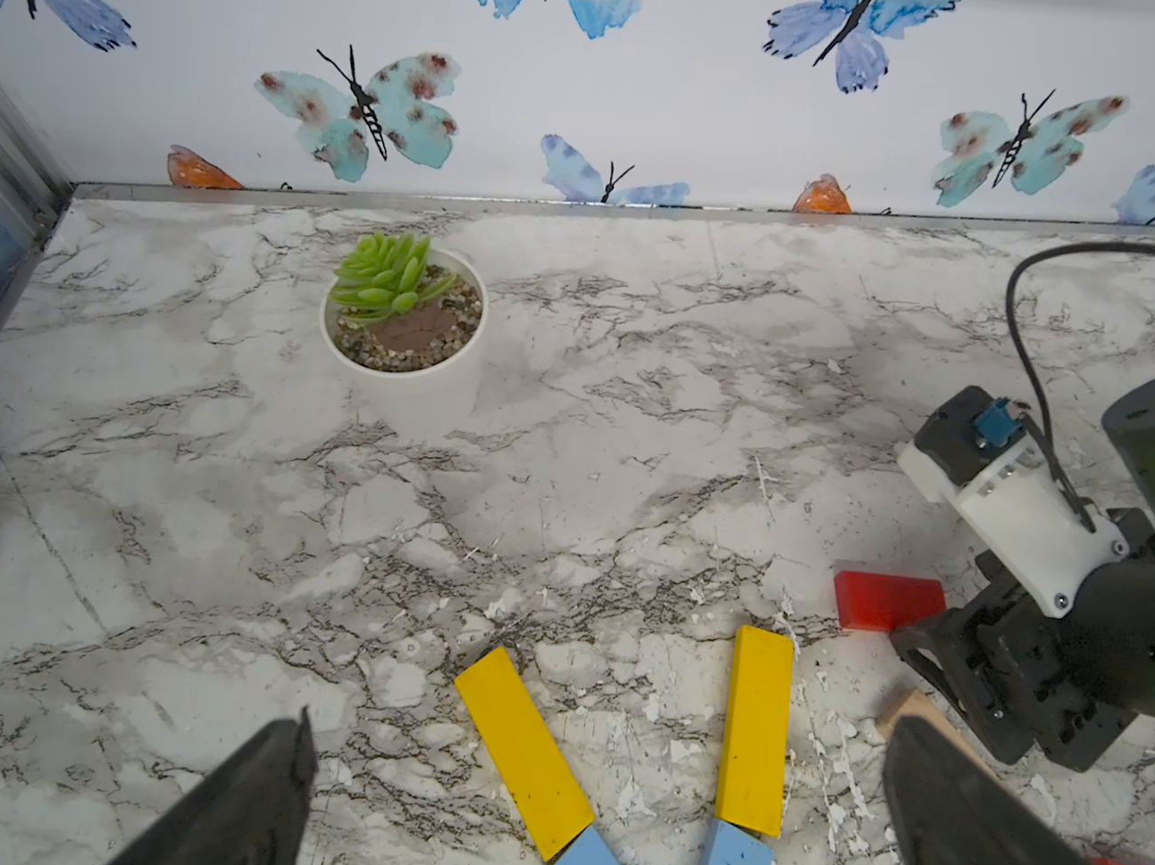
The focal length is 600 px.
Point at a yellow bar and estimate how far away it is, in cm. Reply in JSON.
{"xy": [538, 776], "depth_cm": 29.6}
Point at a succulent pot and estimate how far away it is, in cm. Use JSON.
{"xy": [425, 400], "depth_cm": 34.9}
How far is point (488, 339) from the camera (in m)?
0.44
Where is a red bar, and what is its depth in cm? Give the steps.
Pixel: (883, 601)
Edges: (836, 599), (946, 606)
Apparent size = √((946 − 836)² + (606 − 599)²) = 110 px
Physical size ≈ 6.8 cm
Distance = focal length × physical size / apparent size = 600 × 6.8 / 110 = 37.1 cm
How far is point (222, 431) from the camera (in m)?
0.38
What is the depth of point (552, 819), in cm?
28.8
